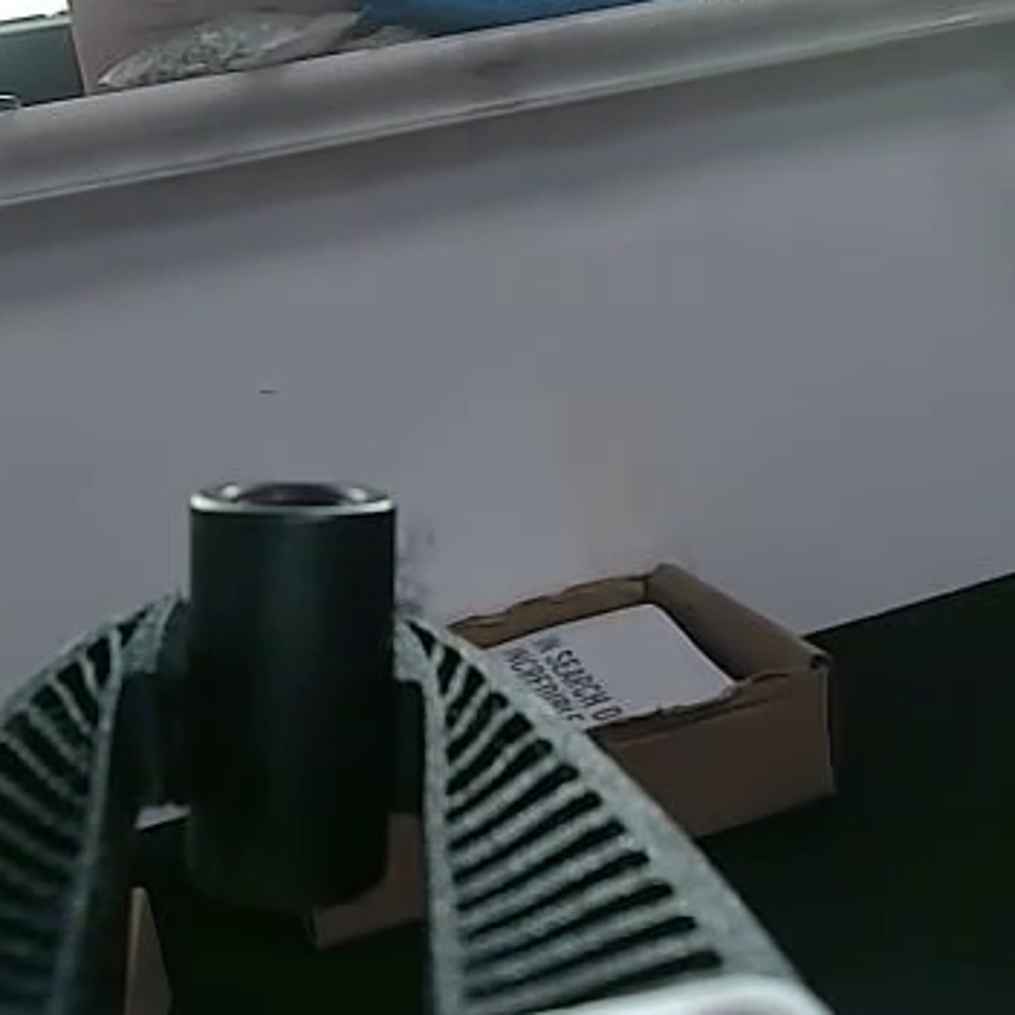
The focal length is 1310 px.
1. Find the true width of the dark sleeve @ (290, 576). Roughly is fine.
around 2 cm
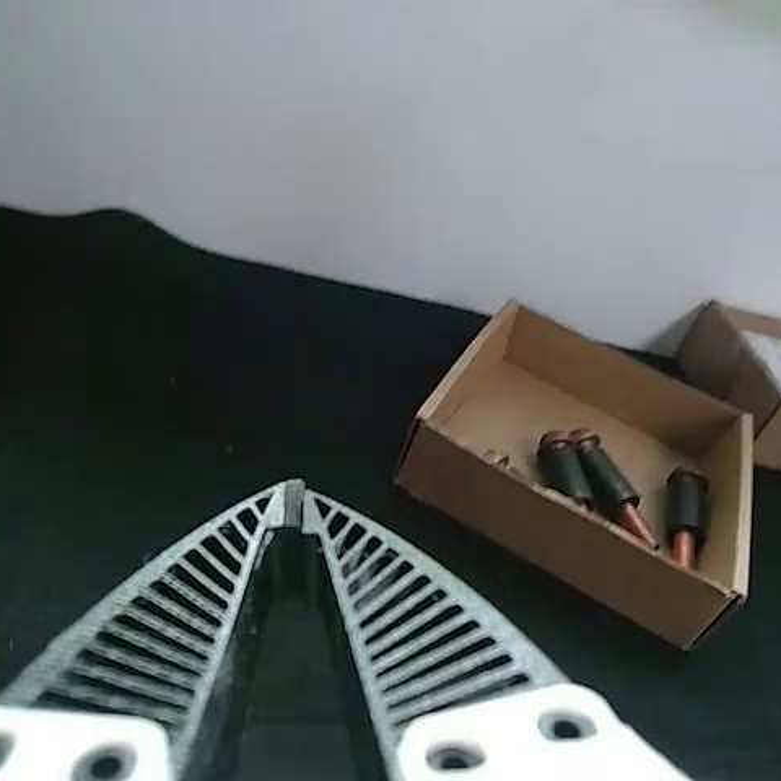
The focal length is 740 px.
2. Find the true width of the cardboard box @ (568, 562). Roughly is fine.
around 16 cm
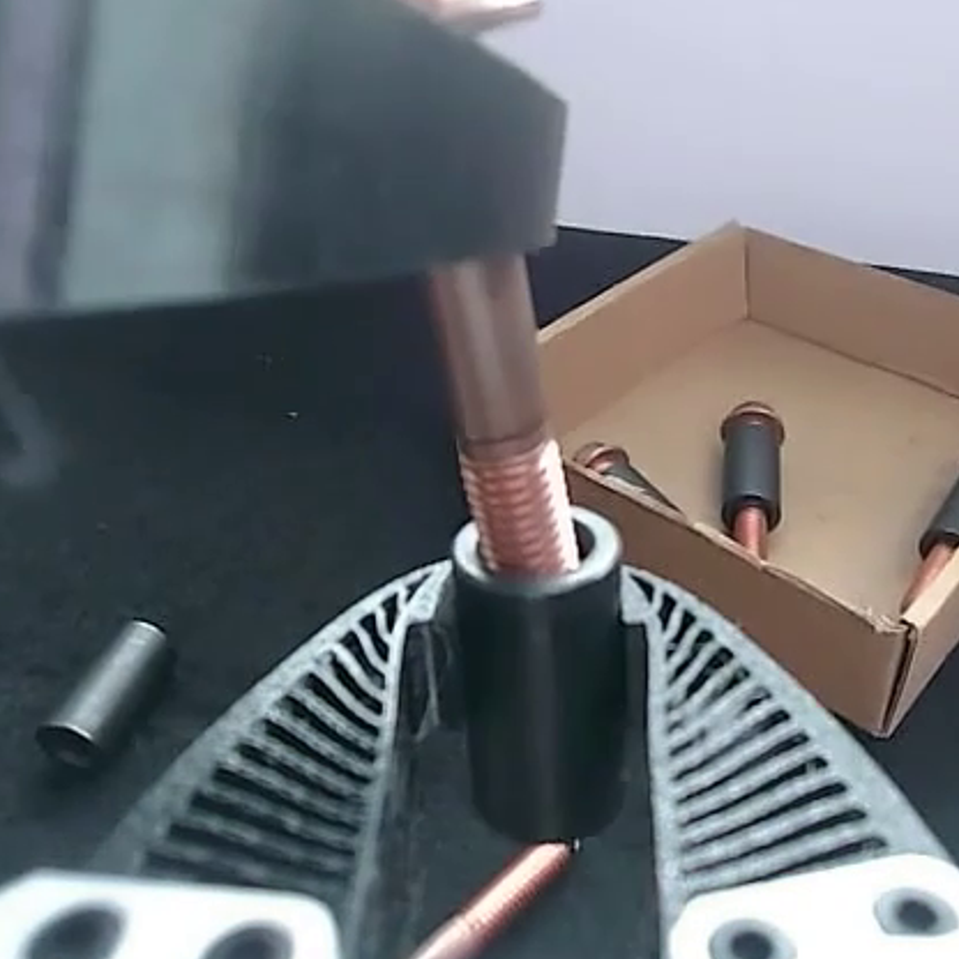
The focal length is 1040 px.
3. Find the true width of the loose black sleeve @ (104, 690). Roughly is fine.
around 2 cm
